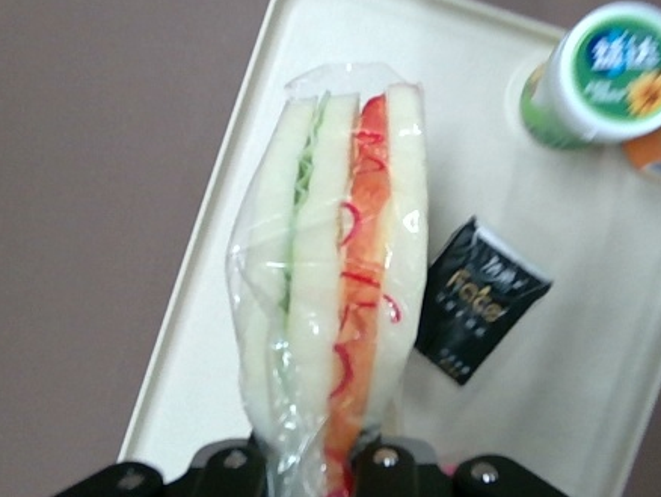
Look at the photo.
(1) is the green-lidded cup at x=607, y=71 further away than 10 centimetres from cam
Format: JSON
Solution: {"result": true}
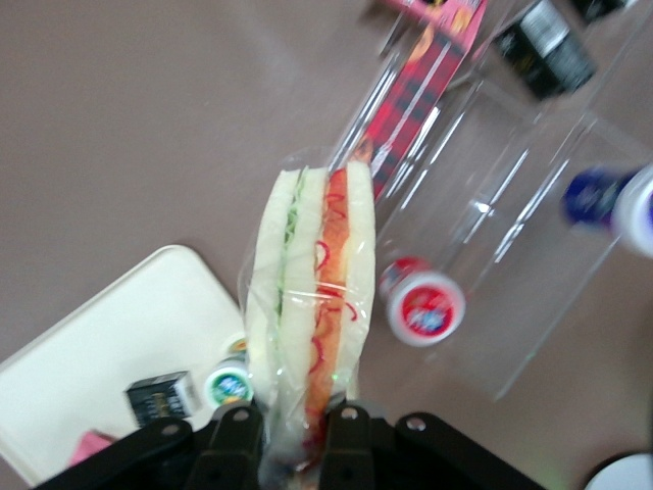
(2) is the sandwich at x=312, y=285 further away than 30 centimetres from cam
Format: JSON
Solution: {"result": false}
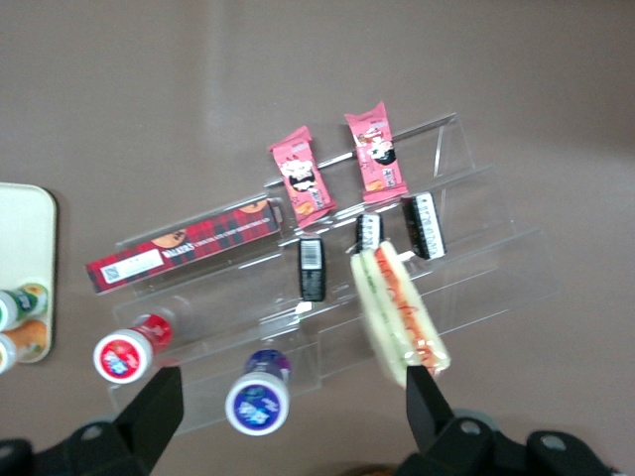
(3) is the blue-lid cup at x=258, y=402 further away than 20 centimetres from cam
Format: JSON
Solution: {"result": true}
